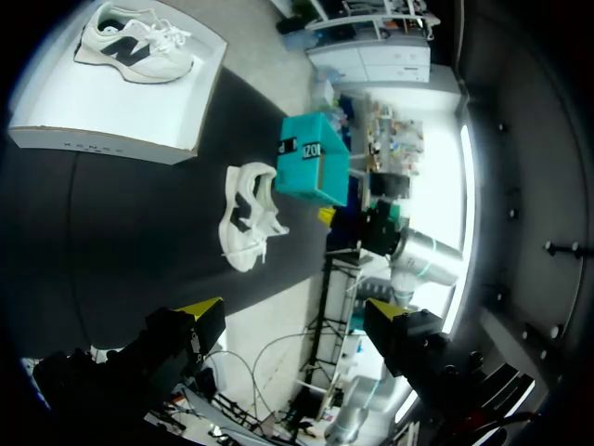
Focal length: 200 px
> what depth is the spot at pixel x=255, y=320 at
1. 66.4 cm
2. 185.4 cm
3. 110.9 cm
2.
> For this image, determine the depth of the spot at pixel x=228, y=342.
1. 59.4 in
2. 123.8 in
1.
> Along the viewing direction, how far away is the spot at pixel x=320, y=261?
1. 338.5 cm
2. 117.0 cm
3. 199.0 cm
2.
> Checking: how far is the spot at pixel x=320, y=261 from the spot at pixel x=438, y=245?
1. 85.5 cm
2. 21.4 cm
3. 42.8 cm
1.
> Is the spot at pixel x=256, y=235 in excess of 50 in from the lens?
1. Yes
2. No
2.
